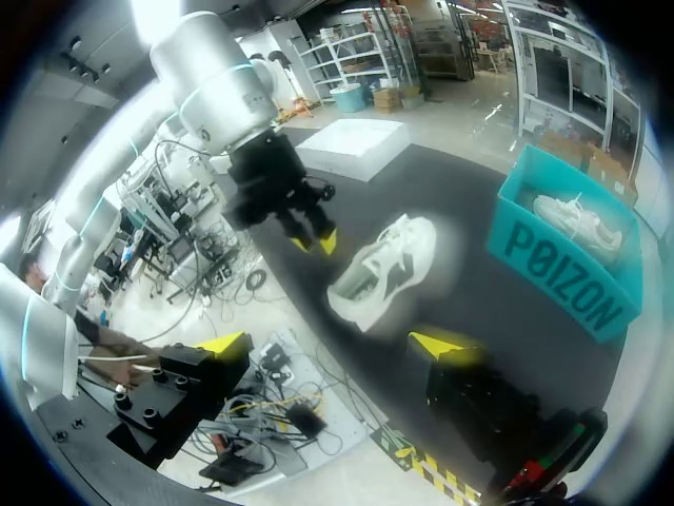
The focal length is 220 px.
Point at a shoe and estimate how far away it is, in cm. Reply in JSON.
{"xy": [389, 270], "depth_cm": 39.1}
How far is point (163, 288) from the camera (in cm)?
224.8
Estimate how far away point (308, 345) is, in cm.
119.6
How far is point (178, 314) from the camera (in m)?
1.849
